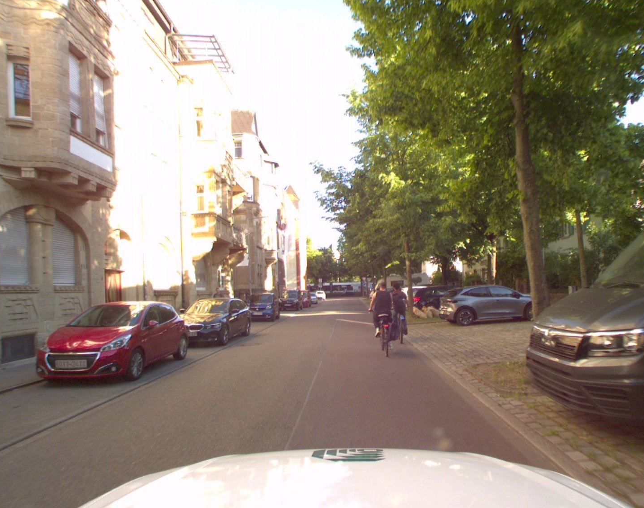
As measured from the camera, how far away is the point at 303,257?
76.6 m

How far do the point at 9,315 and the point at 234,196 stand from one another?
1886 centimetres

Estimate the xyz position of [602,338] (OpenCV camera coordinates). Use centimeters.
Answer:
(256, 76, 381)

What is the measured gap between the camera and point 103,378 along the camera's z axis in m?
7.73

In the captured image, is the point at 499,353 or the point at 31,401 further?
the point at 499,353

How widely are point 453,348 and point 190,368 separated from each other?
246 inches

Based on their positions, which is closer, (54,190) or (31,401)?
(31,401)

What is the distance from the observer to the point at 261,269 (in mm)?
38710

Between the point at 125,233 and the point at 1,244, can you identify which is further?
the point at 125,233

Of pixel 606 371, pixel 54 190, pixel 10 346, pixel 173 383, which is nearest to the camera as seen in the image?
pixel 606 371

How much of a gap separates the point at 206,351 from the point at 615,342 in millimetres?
10864

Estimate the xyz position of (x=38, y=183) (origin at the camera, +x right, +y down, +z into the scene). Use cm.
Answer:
(-638, -155, 1033)

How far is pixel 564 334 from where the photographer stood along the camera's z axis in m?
4.22

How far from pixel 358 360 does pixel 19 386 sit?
6492mm

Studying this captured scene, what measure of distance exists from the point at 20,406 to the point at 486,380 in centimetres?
716

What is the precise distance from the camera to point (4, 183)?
9998 mm

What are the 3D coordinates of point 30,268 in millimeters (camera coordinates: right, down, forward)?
(-7045, 377, 10954)

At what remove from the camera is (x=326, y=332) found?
653 inches

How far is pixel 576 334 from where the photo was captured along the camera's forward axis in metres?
3.98

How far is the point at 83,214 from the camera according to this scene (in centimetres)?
1285

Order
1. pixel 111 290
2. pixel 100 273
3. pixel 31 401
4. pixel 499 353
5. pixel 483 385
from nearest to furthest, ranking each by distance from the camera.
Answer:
pixel 483 385, pixel 31 401, pixel 499 353, pixel 100 273, pixel 111 290

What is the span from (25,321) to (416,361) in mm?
9105

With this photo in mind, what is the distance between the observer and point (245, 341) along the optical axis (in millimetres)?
15522
